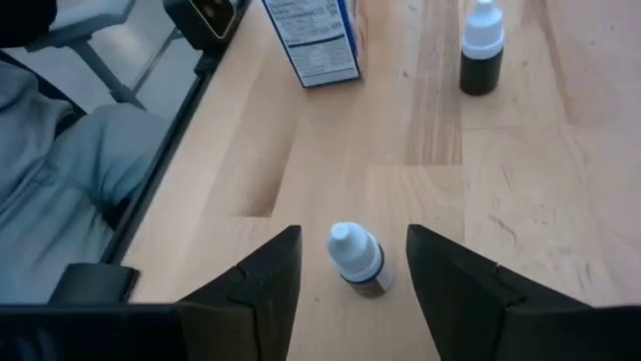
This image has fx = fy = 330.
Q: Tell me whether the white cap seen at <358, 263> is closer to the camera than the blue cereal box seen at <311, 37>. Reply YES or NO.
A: YES
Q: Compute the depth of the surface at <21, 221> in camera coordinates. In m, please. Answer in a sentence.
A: In this image, the depth of the surface at <21, 221> is roughly 0.533 metres.
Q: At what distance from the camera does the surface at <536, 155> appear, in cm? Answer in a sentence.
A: In camera coordinates, the surface at <536, 155> has a depth of 14.6 centimetres.
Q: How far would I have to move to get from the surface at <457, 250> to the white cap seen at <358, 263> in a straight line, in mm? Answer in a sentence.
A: The actual distance between the surface at <457, 250> and the white cap seen at <358, 263> is close to 36 millimetres.
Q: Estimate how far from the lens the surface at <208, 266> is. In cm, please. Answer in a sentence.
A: Measured from the camera, the surface at <208, 266> is 17.2 centimetres away.
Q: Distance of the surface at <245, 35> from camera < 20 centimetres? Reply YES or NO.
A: NO
